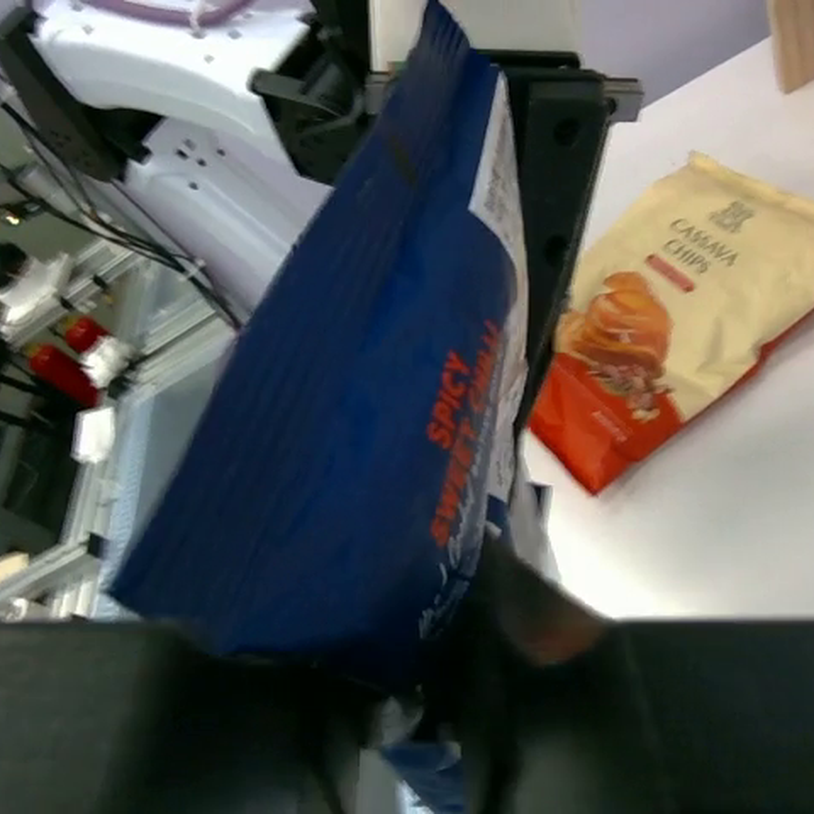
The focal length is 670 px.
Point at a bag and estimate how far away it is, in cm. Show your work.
Pixel: (719, 258)
Opposite edges: (535, 433), (792, 195)
Span in the image = √((792 − 535)² + (433 − 195)²) = 350 px
Actual span ≈ 27.0 cm
Distance = focal length × actual span / span in the image = 670 × 27.0 / 350 = 51.7 cm
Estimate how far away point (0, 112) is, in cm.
67.1
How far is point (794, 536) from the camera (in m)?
0.42
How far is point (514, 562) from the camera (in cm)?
9.8
